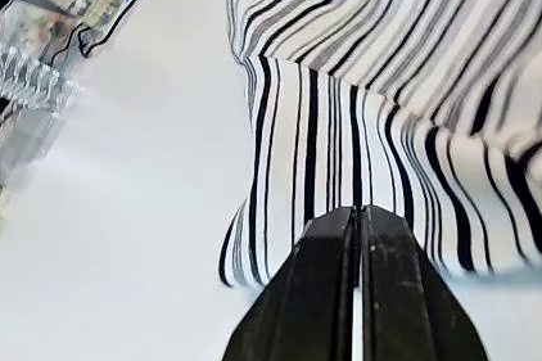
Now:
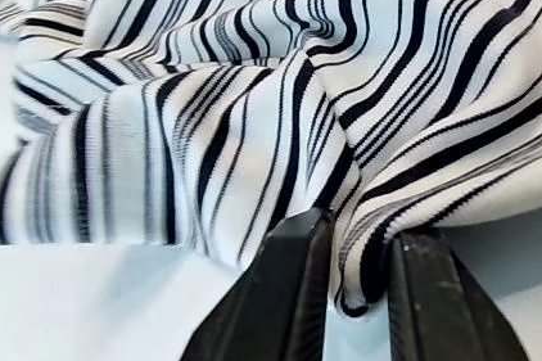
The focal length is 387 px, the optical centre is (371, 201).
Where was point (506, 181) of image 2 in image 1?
moved
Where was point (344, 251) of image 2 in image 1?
moved
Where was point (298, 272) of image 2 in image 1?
on the gripper
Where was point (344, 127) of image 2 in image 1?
moved
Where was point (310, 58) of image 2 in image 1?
moved
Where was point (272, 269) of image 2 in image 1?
on the gripper
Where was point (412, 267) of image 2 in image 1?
on the gripper
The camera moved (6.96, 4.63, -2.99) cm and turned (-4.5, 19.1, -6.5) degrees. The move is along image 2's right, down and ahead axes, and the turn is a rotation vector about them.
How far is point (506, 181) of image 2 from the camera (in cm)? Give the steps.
Match in image 1: it moved, so can't triangulate
Depth: about 7.9 cm
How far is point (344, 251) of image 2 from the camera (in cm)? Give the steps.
Match in image 1: it moved, so can't triangulate
Depth: about 8.5 cm
